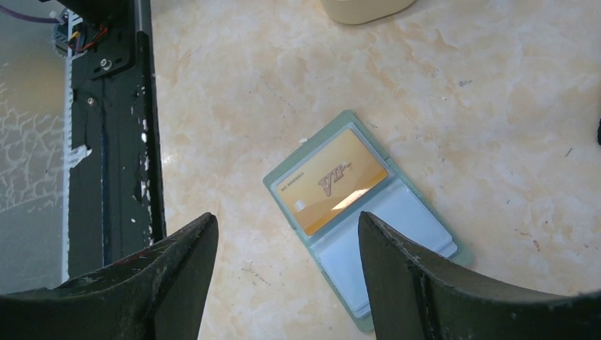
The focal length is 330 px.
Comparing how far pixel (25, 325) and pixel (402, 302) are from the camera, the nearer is pixel (25, 325).
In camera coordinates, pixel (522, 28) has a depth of 27.3 cm.
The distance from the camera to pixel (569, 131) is 24.6 cm.
